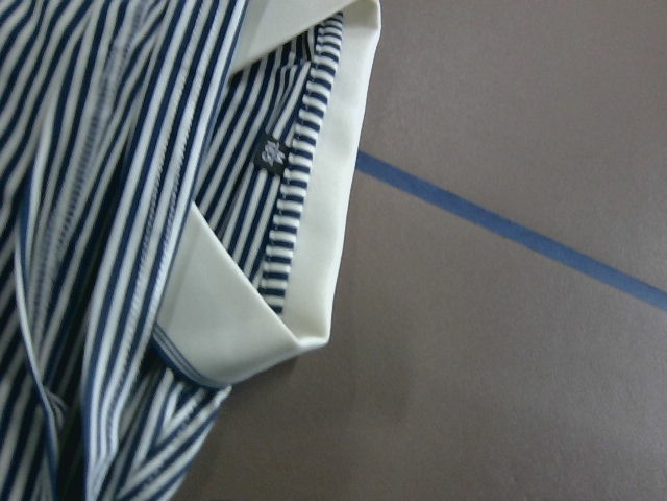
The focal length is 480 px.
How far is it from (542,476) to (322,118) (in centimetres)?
19.0

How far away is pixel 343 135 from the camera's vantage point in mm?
217

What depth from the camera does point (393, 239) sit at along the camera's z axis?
0.225 meters

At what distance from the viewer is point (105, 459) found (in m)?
0.164

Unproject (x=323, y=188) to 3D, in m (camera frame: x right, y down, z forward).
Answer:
(-0.005, -0.026, 0.208)

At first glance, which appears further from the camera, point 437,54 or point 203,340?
point 437,54

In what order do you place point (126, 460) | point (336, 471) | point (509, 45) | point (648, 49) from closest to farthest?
point (126, 460) → point (336, 471) → point (509, 45) → point (648, 49)

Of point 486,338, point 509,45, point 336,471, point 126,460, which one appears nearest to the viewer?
point 126,460

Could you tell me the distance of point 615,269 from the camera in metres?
0.260

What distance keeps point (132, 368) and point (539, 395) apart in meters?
0.181

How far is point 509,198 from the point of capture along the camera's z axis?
0.249 meters

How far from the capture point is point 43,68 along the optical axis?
186 millimetres

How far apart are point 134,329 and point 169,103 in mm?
87

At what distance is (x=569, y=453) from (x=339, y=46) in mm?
218

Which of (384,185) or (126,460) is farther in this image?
(384,185)

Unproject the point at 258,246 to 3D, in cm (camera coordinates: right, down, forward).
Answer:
(-3.0, -0.1, 19.3)

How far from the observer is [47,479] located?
0.159 meters

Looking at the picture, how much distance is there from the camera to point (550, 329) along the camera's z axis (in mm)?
240

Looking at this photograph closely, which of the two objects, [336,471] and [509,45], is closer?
[336,471]

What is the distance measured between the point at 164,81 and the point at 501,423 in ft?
0.679

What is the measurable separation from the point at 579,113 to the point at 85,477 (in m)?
0.298

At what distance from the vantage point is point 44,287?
171 mm

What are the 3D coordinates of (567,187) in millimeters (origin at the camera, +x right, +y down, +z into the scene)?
(127, -34, 263)
